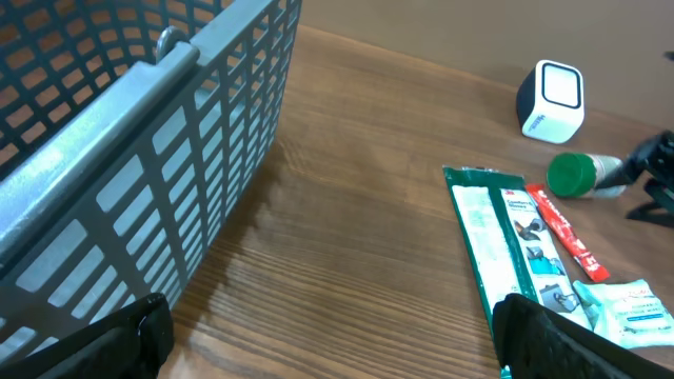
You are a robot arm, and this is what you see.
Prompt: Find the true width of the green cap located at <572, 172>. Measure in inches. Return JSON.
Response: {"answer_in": 2.8}

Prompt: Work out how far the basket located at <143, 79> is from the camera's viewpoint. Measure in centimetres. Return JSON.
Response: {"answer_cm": 13.7}

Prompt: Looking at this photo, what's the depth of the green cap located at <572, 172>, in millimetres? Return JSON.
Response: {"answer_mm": 488}

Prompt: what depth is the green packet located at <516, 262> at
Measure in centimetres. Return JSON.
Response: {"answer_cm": 42.8}

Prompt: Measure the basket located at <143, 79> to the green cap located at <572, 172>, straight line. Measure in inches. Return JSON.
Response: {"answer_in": 21.5}

